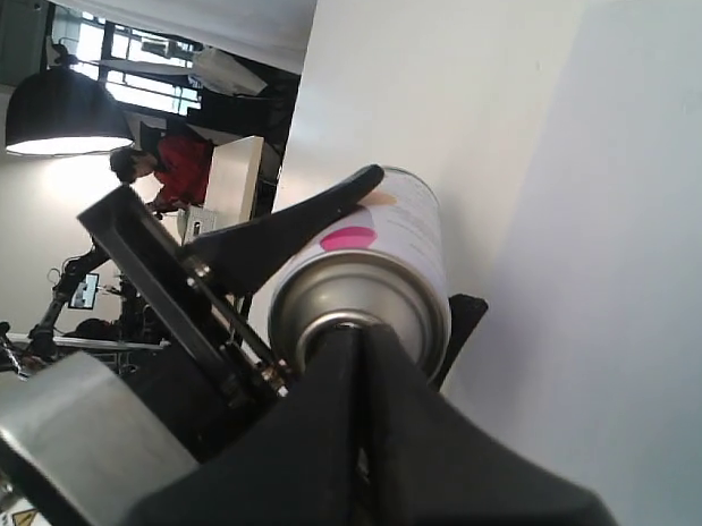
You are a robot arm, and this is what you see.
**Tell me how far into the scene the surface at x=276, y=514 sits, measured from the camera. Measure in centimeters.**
~5.3 cm

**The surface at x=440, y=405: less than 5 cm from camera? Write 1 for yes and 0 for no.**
0

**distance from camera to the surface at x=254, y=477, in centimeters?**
~6.3 cm

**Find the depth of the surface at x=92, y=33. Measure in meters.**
~3.731 m

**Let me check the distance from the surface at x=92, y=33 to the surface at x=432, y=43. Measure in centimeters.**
~405.0 cm

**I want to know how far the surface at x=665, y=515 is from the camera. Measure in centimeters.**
~17.3 cm

